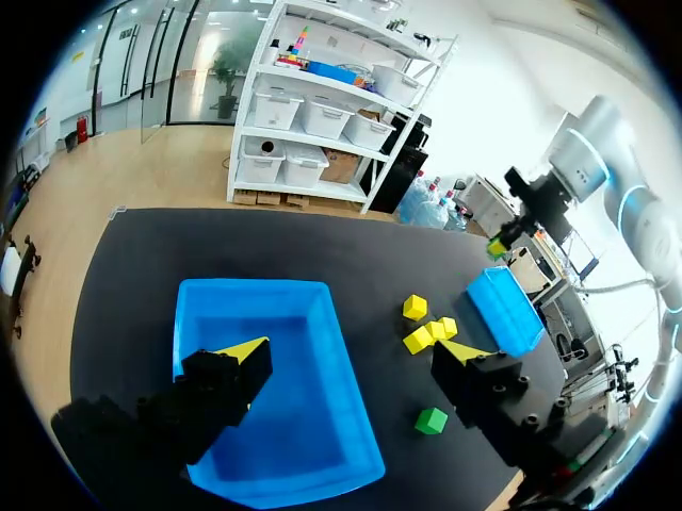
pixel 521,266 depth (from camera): 61.7in
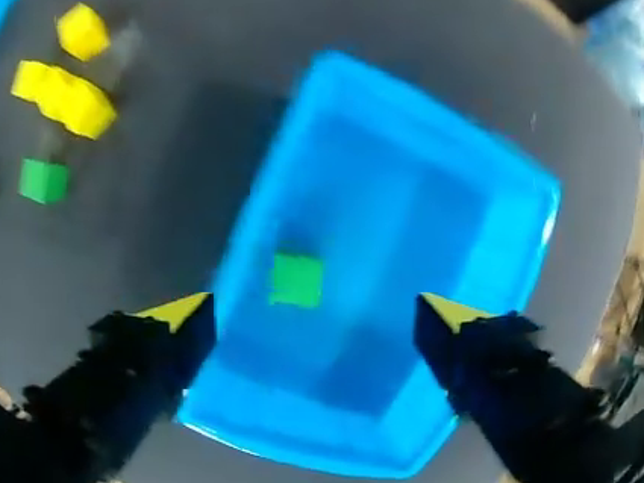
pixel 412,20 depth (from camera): 7.9in
